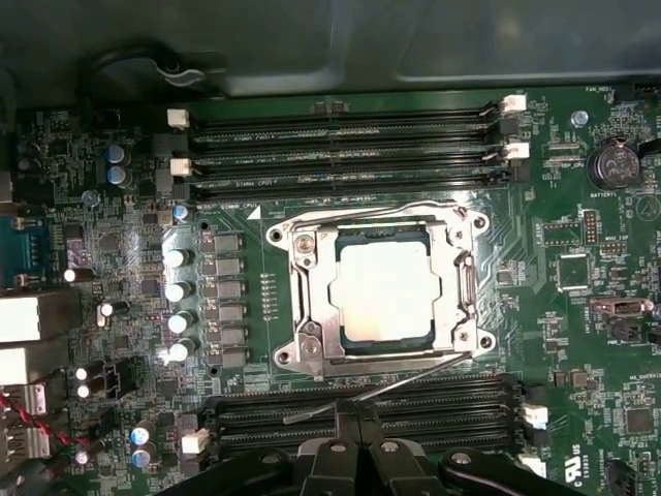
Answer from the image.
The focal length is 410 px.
(1) Determine whether the thin lever at (378, 391) is positioned at a distance of less than 25 cm from the camera. Reply YES or NO.
Solution: YES
(2) Depth of the closed cpu cover at (321, 310) from the viewer in centimeters? Roughly is fine.
Solution: 18
(3) Compute the depth of the surface at (53, 102) in camera coordinates. I need it in centimeters. Roughly is fine.
Solution: 18
(4) How do the surface at (87, 106) and the surface at (445, 90) compare, which is closer to the camera?
Solution: surface at (87, 106)
(5) How far is the surface at (386, 20) from me, looking through this camera in centimeters? Roughly is fine.
Solution: 14
(6) Report the depth value at the surface at (258, 191). I need it in centimeters. Roughly is fine.
Solution: 18
